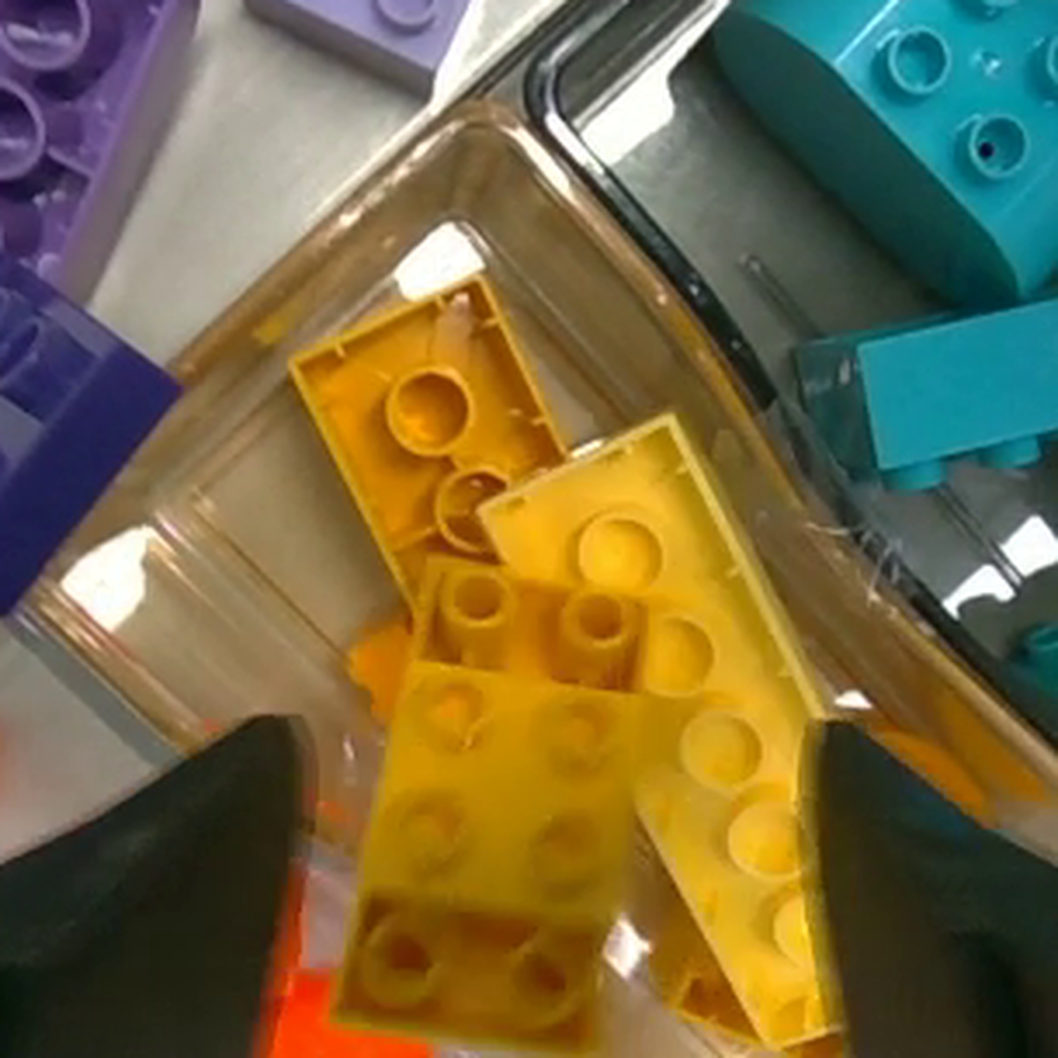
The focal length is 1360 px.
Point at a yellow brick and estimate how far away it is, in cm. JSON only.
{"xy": [435, 421], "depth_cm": 20.0}
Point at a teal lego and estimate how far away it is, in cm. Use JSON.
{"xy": [907, 50], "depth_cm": 18.4}
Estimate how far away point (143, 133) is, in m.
0.193
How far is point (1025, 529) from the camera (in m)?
0.240
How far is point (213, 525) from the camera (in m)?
0.218
